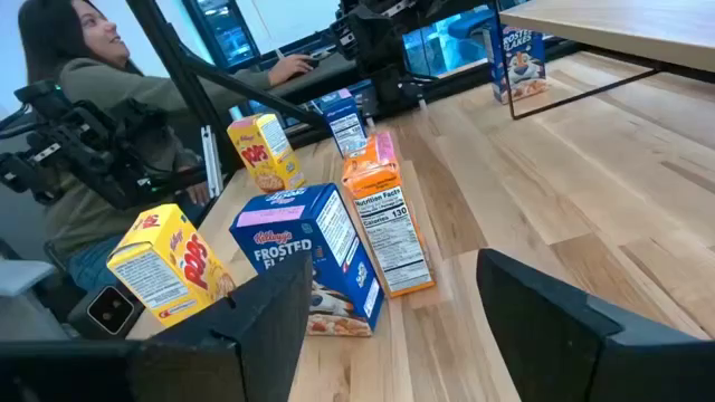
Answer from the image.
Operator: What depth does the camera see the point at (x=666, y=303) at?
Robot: 9.0 inches
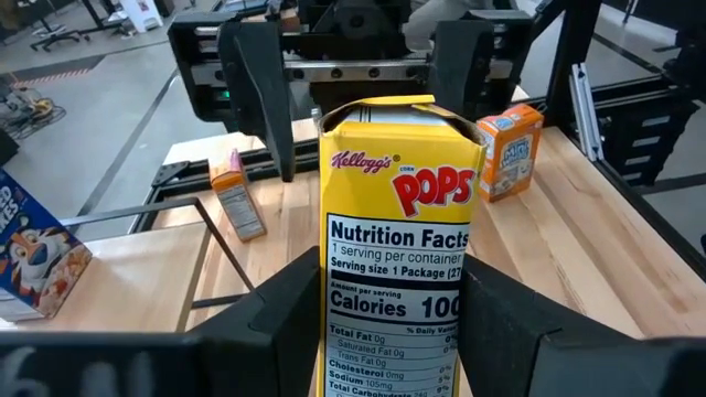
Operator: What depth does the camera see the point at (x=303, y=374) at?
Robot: 3.1 inches
